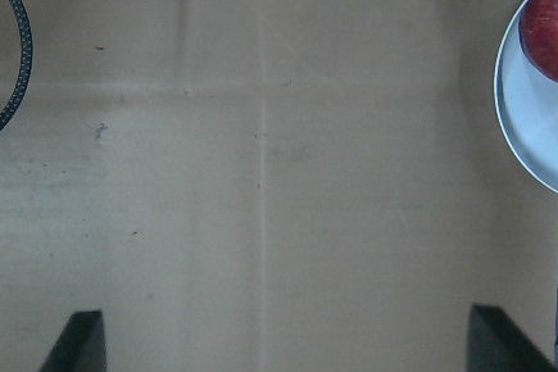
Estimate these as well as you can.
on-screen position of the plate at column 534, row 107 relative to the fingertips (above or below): above
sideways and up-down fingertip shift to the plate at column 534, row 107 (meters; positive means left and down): -0.198, -0.032
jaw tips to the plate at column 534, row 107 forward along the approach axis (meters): 0.274
